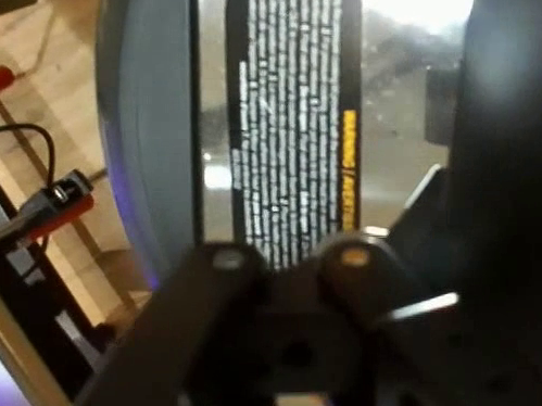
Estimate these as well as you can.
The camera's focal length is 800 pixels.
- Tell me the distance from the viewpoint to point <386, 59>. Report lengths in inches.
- 6.7 inches.
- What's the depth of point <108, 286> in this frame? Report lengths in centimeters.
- 177.9 centimeters.
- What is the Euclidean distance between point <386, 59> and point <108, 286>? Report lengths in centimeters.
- 165.8 centimeters.
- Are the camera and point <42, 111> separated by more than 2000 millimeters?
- Nope.
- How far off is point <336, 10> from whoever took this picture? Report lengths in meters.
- 0.172 meters.
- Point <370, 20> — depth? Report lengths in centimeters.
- 16.9 centimeters.
